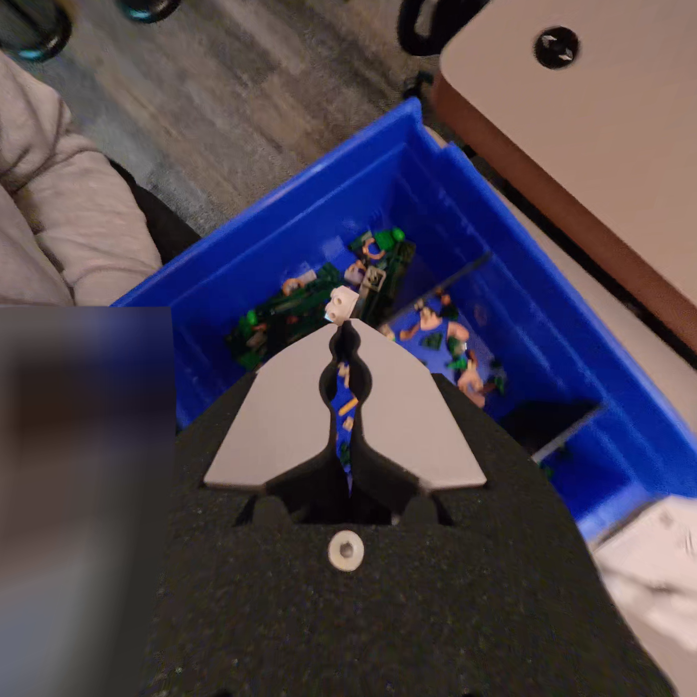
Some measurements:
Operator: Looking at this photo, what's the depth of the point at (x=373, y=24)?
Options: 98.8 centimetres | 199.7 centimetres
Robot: 98.8 centimetres
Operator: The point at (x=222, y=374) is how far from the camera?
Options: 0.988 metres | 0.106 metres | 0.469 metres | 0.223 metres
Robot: 0.223 metres
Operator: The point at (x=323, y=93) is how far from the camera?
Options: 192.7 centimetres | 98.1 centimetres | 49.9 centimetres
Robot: 98.1 centimetres
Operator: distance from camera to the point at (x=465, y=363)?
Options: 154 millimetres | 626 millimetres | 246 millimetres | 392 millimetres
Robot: 246 millimetres
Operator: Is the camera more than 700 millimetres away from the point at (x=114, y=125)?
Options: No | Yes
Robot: Yes
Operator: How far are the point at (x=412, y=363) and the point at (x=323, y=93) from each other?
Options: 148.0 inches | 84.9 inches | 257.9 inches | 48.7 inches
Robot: 48.7 inches
